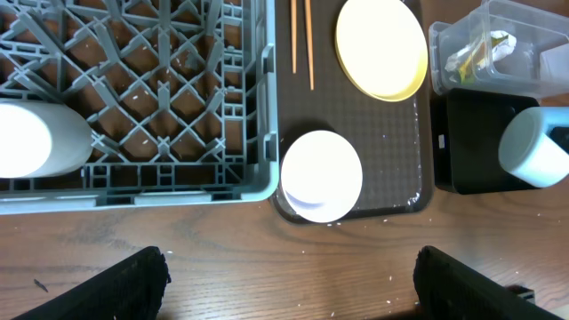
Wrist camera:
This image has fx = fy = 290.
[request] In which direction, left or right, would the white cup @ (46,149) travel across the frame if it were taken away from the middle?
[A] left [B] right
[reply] [A]
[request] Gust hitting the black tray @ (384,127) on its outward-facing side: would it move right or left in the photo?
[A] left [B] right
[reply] [A]
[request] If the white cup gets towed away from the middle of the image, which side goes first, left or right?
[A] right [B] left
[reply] [B]
